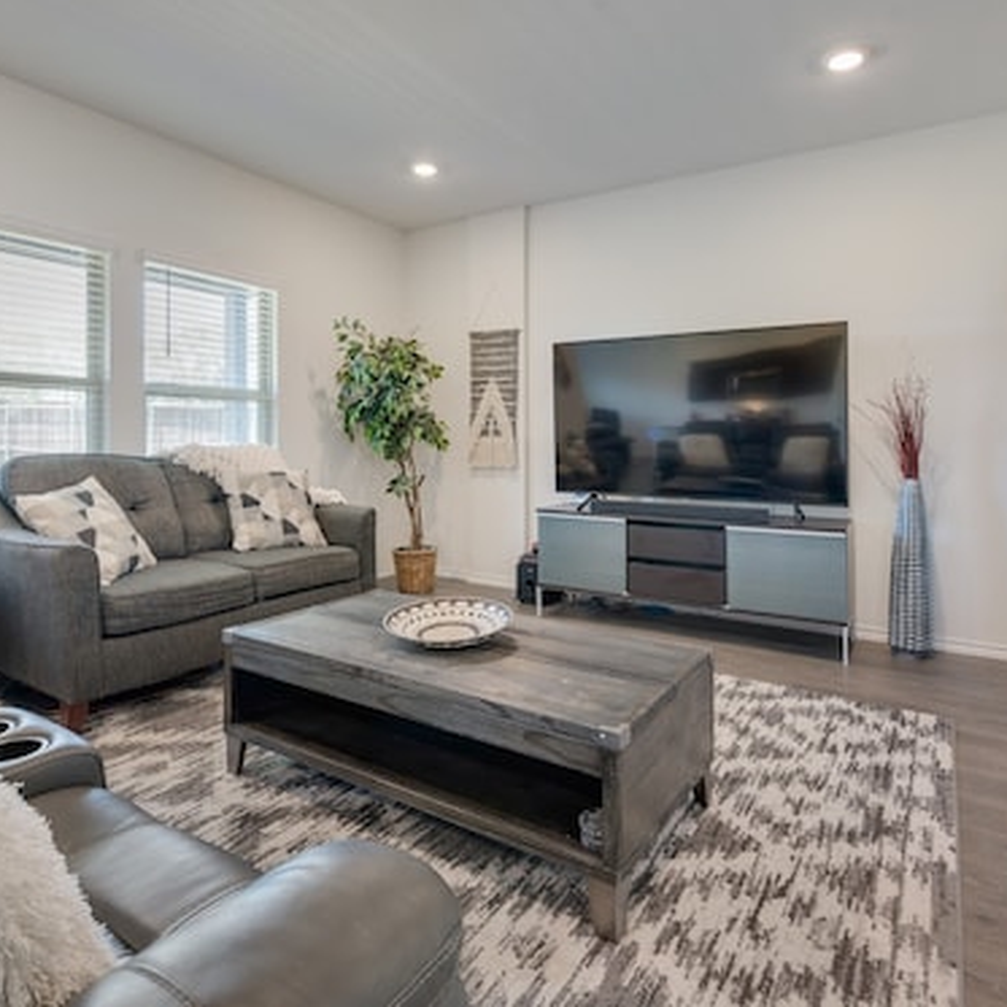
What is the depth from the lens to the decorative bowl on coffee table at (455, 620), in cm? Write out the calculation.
Edge pixels: (382, 623), (511, 623)
Real size across the line of sight ≈ 37.3 cm
Apparent size = 511 - 382 = 129 px
Focal length ≈ 710 px
Distance = focal length × real size / apparent size = 710 × 37.3 / 129 = 205.3 cm
